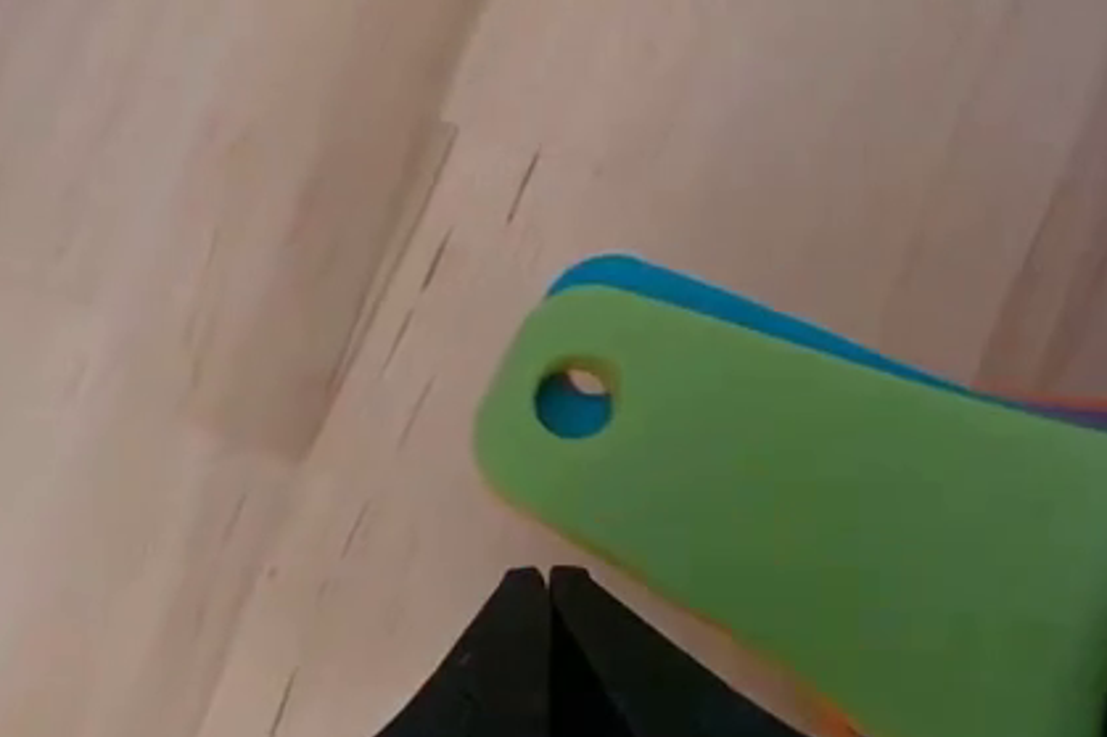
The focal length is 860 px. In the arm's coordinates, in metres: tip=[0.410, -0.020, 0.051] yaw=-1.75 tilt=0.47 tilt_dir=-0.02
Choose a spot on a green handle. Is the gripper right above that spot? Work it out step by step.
Green handle: pixel (875, 545)
Spot straight below the gripper: (544, 578)
Gap right in the image ≈ 0.035 m
Gap up in the image ≈ 0.007 m
Image right, in the arm's axes = (cos(yaw), sin(yaw)) = (cos(-1.75), sin(-1.75)) = (-0.178, -0.984)
Image up, in the arm's axes = (-sin(yaw), cos(yaw)) = (0.984, -0.178)
Move = gap right * image right + gap up * image up = 0.035 * (-0.178, -0.984) + 0.007 * (0.984, -0.178) = (0.001, -0.036) m
Target = tip + move = (0.410, -0.020) + (0.001, -0.036) = (0.411, -0.056) m
Distance to move = sqrt(0.001^2 + (-0.036)^2) = 0.036 m
Lined up (within 0.02 m)? 0.036 >= 0.02, so no
